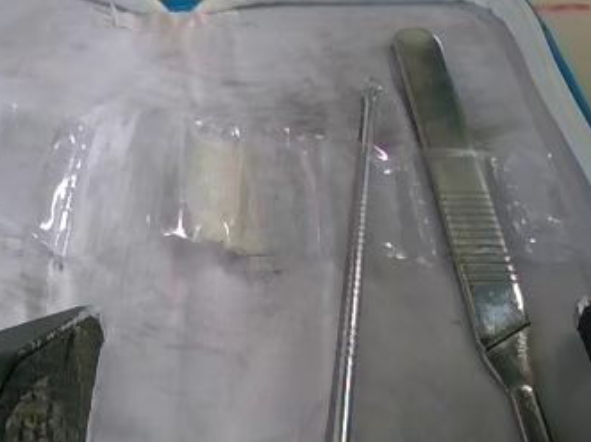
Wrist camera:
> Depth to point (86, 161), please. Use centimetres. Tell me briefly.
Looks like 11.9 centimetres.
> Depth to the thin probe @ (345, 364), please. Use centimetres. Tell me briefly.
Looks like 9.7 centimetres.
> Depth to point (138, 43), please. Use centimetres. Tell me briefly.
Looks like 14.7 centimetres.
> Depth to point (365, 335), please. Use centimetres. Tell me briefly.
Looks like 9.9 centimetres.
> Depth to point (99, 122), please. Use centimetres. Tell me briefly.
Looks like 12.4 centimetres.
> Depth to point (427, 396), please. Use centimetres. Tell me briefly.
Looks like 9.4 centimetres.
